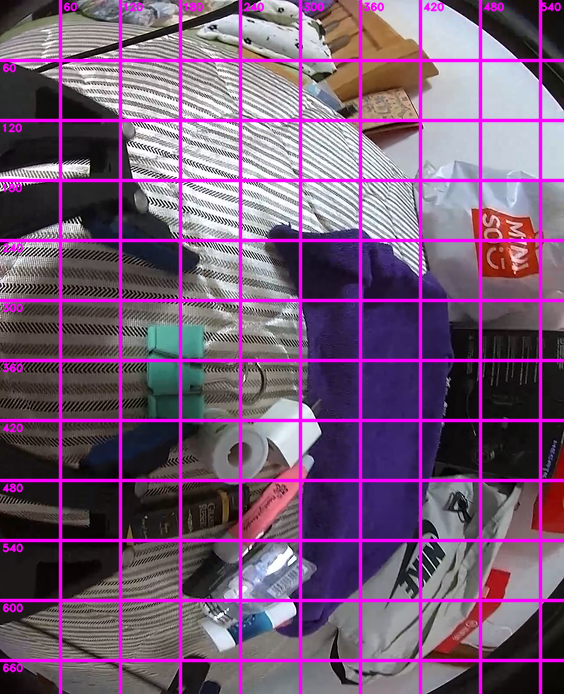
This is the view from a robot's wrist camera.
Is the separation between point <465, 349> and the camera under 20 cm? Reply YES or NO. NO
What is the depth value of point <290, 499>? 14.1 cm
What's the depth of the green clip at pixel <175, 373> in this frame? 10.7 cm
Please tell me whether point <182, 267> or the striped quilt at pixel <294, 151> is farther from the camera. the striped quilt at pixel <294, 151>
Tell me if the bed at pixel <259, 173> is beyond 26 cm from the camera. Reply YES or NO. NO
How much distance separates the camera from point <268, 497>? 13.8 cm
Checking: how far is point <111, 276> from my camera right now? 9.9 cm
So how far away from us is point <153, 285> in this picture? 11.2 cm
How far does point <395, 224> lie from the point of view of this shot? 25.7 cm
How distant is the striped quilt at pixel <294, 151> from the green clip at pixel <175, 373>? 17.9 cm
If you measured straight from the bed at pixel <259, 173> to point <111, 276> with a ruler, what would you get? 11.1 cm
